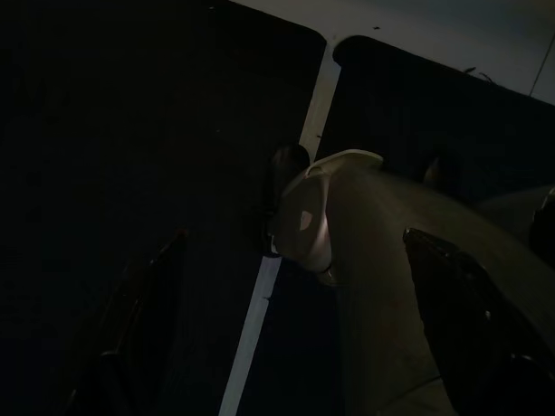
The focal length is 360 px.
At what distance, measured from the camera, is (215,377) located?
648 mm

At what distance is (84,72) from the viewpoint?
0.536 m

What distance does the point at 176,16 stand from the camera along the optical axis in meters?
0.540

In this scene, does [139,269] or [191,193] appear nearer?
[139,269]

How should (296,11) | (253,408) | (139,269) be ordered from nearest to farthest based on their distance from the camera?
(139,269)
(296,11)
(253,408)

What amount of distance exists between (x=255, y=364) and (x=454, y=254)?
0.633 metres

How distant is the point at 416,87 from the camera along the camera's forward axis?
599mm

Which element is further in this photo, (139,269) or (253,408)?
(253,408)

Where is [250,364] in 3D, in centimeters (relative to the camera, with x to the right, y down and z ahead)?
(-4.9, 28.2, 65.1)

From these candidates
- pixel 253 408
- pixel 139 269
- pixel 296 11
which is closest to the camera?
pixel 139 269

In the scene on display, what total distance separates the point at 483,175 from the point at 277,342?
1.531 feet

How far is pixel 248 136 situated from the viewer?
0.586m

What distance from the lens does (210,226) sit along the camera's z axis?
602mm

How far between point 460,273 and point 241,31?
1.846 ft

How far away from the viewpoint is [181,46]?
0.548 metres

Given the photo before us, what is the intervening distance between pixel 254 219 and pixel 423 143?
313 millimetres

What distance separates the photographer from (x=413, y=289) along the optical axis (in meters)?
0.108

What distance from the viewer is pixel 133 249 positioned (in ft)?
1.947

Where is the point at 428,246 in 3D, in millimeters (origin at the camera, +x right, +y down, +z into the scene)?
(40, 10, 95)

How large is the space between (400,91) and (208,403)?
0.648m

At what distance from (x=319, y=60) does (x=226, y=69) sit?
0.485 feet

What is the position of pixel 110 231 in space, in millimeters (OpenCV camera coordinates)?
(-271, 38, 584)

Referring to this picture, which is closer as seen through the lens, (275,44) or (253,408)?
(275,44)
